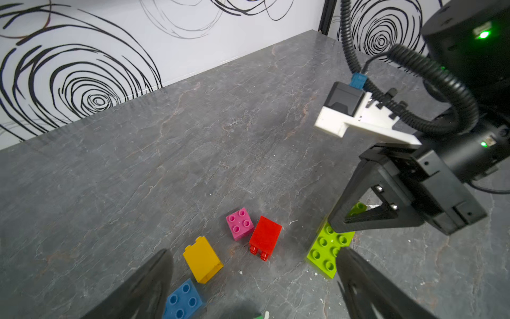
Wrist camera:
> How far from the camera would you say the blue brick located at (183,301) is? (Unit: cm)
Approx. 20.8 cm
> the pink brick located at (239,223) how wide
(Unit: cm)
Approx. 3.2 cm
> Checking: how far is the blue brick located at (183,301) from the yellow brick located at (202,259)? (Unit: cm)
Approx. 4.5 cm
